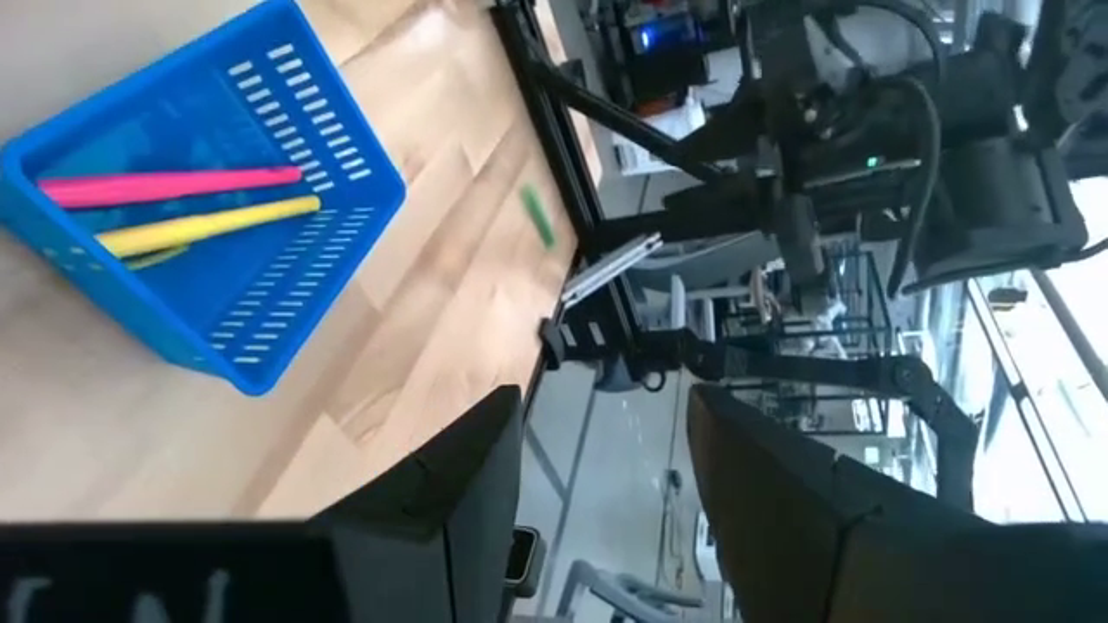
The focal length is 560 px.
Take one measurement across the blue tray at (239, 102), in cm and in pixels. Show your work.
Real size: about 14.9 cm
Edge pixels: (89, 295), (369, 129)
Size in pixels = sqrt((369 - 89)^2 + (295 - 129)^2) = 326 px
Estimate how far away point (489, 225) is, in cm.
53.0
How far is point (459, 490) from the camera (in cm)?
6.5
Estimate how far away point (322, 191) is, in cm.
32.4
